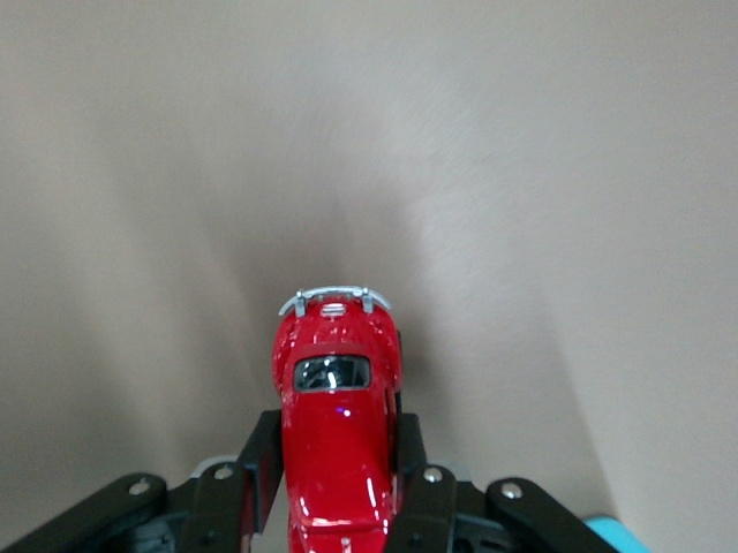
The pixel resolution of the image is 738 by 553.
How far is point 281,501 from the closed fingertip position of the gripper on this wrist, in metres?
0.09

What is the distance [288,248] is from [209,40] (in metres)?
0.10

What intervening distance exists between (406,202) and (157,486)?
0.15m

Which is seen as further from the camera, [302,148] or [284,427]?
[302,148]

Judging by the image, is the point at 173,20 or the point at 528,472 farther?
the point at 528,472

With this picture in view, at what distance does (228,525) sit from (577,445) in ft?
0.62

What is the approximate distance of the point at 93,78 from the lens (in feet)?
0.67

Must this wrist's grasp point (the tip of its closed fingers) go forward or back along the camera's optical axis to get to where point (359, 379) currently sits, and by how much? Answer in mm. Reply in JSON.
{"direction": "back", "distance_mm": 24}

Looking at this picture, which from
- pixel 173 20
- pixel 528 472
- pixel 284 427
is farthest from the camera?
pixel 528 472

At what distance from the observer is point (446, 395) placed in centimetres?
22.1

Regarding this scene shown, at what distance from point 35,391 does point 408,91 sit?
0.23 meters

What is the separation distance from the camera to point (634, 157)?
0.680 feet

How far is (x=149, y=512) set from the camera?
103 mm

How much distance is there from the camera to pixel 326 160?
8.21 inches

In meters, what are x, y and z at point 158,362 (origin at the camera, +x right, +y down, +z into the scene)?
(-0.106, 0.042, 0.220)

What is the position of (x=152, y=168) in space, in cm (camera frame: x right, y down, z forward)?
(-10.3, -5.2, 20.9)

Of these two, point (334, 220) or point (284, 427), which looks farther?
point (334, 220)

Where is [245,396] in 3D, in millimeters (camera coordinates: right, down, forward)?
(-63, 59, 221)

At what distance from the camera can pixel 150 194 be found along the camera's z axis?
0.691ft

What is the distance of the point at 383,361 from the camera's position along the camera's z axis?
5.95 inches

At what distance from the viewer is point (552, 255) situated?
0.21 metres

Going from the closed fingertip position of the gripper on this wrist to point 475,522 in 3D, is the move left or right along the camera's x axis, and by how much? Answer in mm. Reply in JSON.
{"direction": "right", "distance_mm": 35}

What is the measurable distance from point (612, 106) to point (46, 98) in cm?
26.3

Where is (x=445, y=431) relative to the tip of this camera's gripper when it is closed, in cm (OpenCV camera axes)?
(4.8, 1.7, 5.9)

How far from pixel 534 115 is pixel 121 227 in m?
0.20

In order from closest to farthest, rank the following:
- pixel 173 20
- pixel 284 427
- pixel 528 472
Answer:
pixel 284 427, pixel 173 20, pixel 528 472

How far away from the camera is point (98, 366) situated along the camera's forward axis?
220 millimetres
